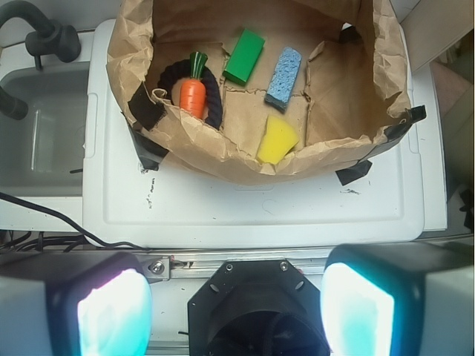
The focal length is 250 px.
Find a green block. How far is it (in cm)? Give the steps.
Pixel: (245, 55)
Endpoints: (232, 81), (255, 34)
Apparent span = √((255 − 232)² + (81 − 34)²) = 52 px
Physical span ≈ 6.4 cm
Distance = focal length × physical span / apparent span = 250 × 6.4 / 52 = 30.8 cm
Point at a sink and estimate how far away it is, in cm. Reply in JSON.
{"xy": [44, 126], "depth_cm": 37.2}
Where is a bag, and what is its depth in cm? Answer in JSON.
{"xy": [223, 159], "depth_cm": 17.0}
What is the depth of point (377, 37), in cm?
19.5
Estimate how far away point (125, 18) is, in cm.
19.0
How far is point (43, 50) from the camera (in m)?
0.29
